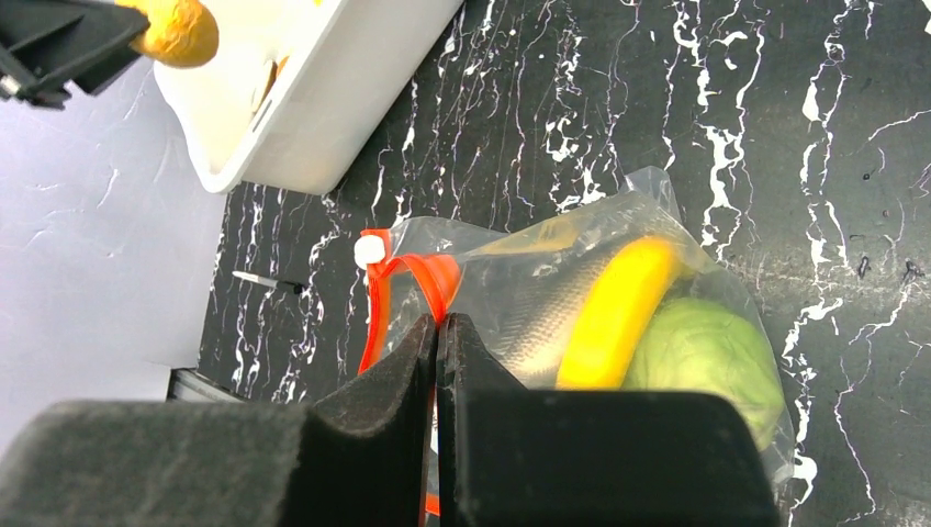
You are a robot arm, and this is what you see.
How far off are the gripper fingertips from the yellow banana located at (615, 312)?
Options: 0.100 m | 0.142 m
0.142 m
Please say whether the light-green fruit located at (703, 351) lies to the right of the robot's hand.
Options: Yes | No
Yes
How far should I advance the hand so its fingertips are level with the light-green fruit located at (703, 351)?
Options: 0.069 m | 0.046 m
0.046 m
